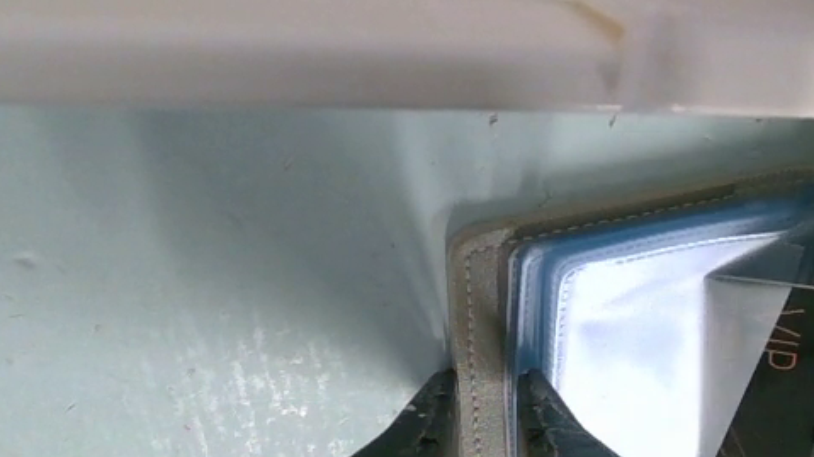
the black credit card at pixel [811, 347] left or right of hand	Right.
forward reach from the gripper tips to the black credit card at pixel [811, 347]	0.008 m.
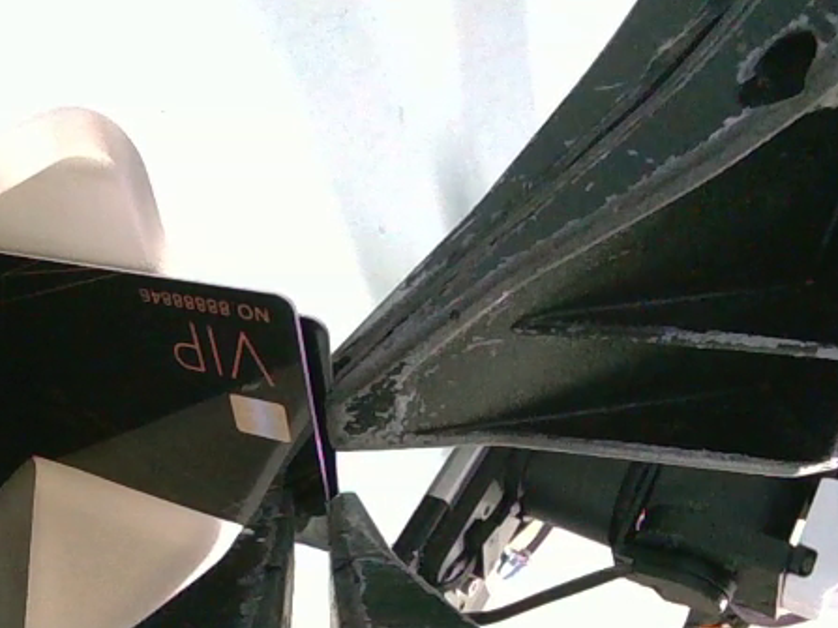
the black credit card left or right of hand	Left.
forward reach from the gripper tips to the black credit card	0.017 m.
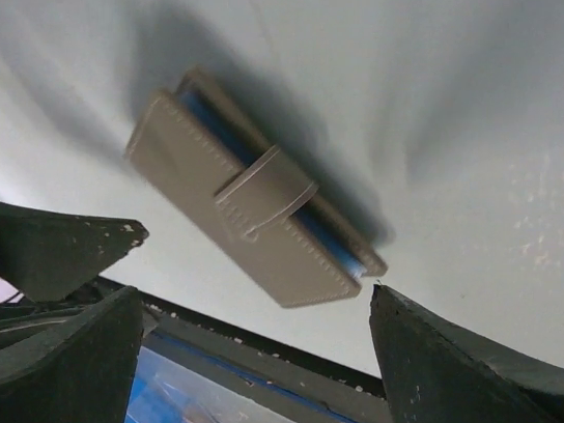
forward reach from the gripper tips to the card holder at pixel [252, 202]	0.031 m.
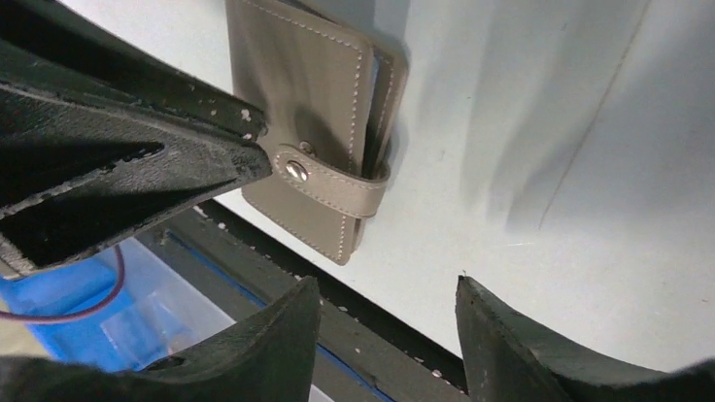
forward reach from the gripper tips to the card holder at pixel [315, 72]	0.051 m.
